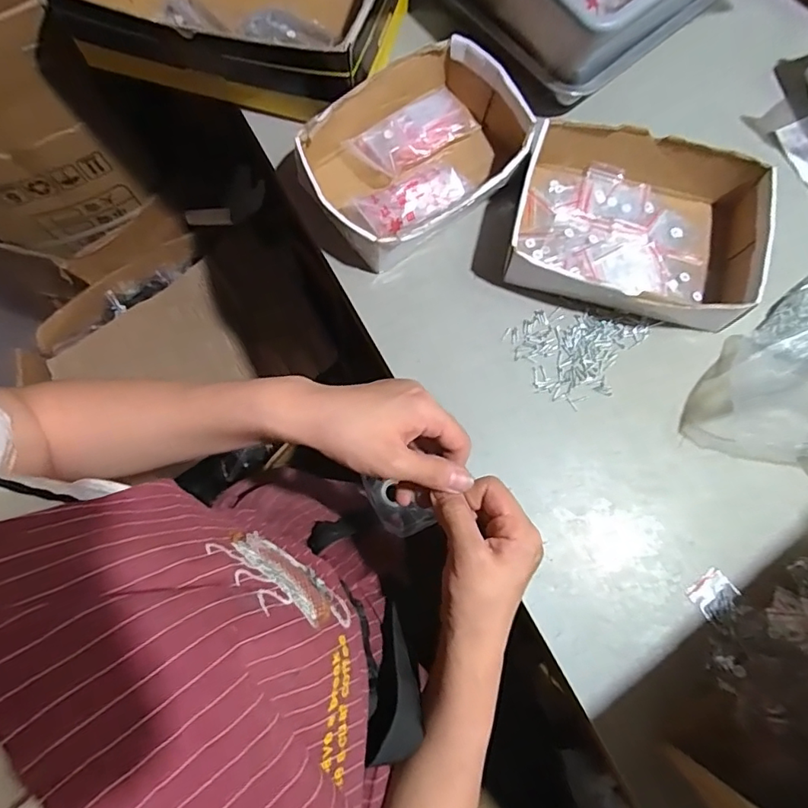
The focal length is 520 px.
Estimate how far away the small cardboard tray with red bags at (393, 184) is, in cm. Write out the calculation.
Edges: (323, 213), (510, 76)
Actual span ≈ 24.9 cm
Span in the image = √((510 - 323)² + (213 - 76)²) = 232 px
Depth = focal length · actual span / span in the image = 520 · 24.9 / 232 = 55.8 cm
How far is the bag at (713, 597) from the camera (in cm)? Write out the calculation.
Edges: (702, 575), (733, 611)
Actual span ≈ 4.4 cm
Span in the image = √((733 - 702)² + (611 - 575)²) = 48 px
Depth = focal length · actual span / span in the image = 520 · 4.4 / 48 = 47.7 cm
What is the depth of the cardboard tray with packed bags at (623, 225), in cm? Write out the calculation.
Edges: (520, 193), (770, 256)
Actual span ≈ 26.9 cm
Span in the image = √((770 - 520)² + (256 - 193)²) = 258 px
Depth = focal length · actual span / span in the image = 520 · 26.9 / 258 = 54.2 cm
